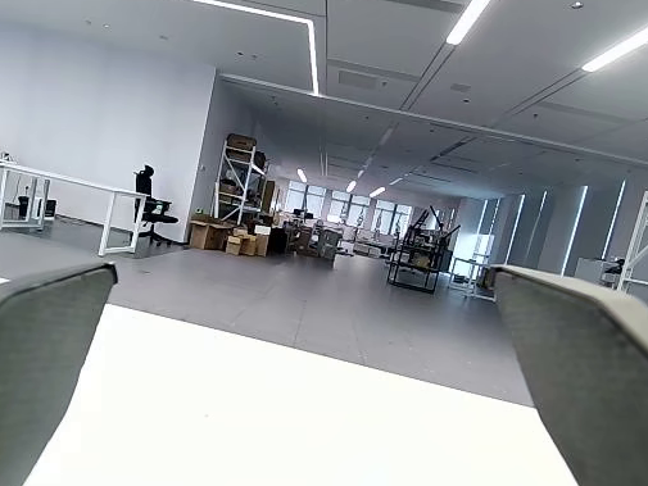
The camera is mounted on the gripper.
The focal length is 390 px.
Quick one: the spot at pixel (291, 358) nearer the lens than the spot at pixel (608, 449)?
No.
Which is nearer to the camera, would you say: the spot at pixel (280, 432) or the spot at pixel (588, 435)?
The spot at pixel (588, 435).
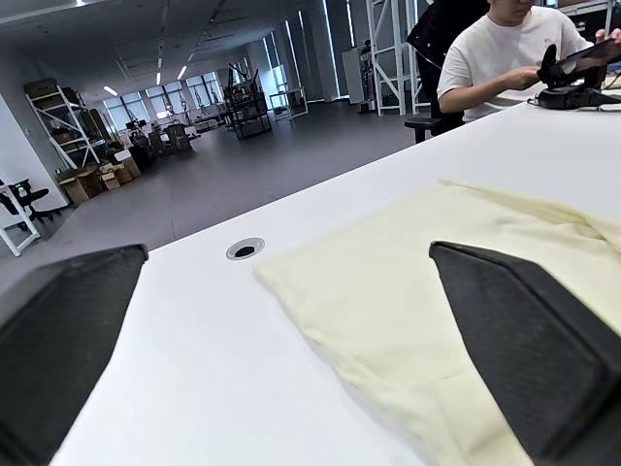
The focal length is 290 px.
Quick one: the spot at pixel (264, 452) nearer the lens than the spot at pixel (327, 283)?
Yes.
Which is nearer to the camera, would you say: the spot at pixel (506, 39) or the spot at pixel (79, 356)?
The spot at pixel (79, 356).
